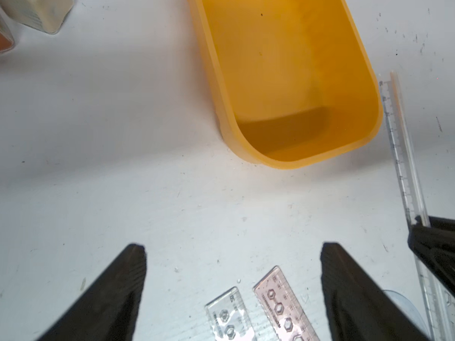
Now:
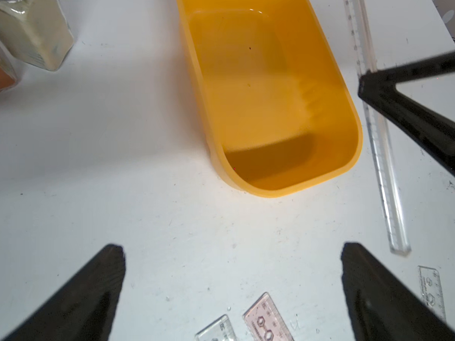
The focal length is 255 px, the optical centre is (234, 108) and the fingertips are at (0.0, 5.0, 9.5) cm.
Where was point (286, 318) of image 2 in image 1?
[297, 291]
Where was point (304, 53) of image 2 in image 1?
[321, 19]
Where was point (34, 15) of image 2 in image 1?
out of view
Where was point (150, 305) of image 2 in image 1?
[158, 276]
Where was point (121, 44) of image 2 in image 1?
[124, 7]
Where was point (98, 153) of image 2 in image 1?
[103, 122]
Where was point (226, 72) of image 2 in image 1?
[237, 39]
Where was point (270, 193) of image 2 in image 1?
[284, 164]
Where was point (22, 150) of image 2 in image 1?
[22, 116]
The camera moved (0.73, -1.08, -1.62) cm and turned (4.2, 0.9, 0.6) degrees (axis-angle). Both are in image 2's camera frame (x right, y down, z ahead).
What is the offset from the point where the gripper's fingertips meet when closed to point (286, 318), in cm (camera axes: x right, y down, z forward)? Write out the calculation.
Match in image 1: (297, 291)
Lens distortion: small
Without the rotation = (297, 291) rotated by (-4.2, -0.9, -0.6) degrees = (298, 319)
Parallax in x = 298 − 286 = 12 px
Pixels from centre = 298 − 234 = 64 px
Depth = (focal length × move right − pixels from centre × move ahead) ÷ parallax = (255 × 0.73 − 64 × (-1.62)) ÷ 12 = (186.15 − (-103.68)) ÷ 12 = 289.83 ÷ 12 = 24.2 cm
Right of the camera ≈ 5.0 cm
Down from the camera ≈ 18.7 cm
From the fingertips = (right, down, depth) − fingertips = (5.0, 18.7, 24.2) − (0.0, 5.0, 9.5) = (5.0, 13.7, 14.7) cm
Between the fingers? no
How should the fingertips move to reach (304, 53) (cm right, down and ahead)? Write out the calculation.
Match in image 1: (321, 19)
Lens distortion: small, but non-square pixels can throw off triangulation
Depth ≈ 32.0 cm
Right of the camera ≈ 8.8 cm
Down from the camera ≈ -6.5 cm
From the fingertips = (right, down, depth) − fingertips = (8.8, -6.5, 32.0) − (0.0, 5.0, 9.5) = (8.8, -11.5, 22.5) cm
Between the fingers? no
